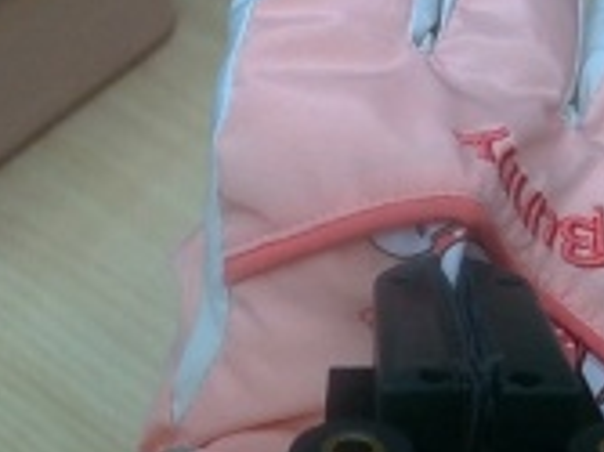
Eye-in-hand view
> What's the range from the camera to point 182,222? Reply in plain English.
Its depth is about 323 millimeters.
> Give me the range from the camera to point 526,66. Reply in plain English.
I'd say 131 millimeters.
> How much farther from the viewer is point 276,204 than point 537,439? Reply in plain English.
Depth difference is 46 millimeters.
